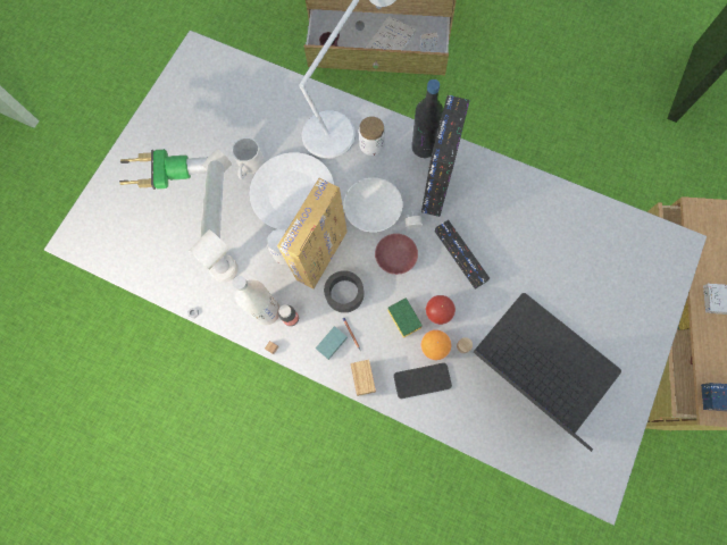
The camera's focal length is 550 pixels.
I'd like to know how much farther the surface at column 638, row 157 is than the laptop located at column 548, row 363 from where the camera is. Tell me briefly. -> The surface at column 638, row 157 is farther by 0.88 m.
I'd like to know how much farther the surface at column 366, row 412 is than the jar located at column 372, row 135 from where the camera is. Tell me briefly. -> The surface at column 366, row 412 is farther by 0.51 m.
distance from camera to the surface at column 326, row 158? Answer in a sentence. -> The camera is 1.61 m from the surface at column 326, row 158.
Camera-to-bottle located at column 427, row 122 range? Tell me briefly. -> About 1.43 m.
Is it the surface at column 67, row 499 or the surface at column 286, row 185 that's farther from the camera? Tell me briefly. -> Looks like the surface at column 67, row 499.
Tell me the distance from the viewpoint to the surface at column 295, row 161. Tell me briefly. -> That's 1.60 m.
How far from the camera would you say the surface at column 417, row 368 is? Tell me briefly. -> 1.43 m, roughly.
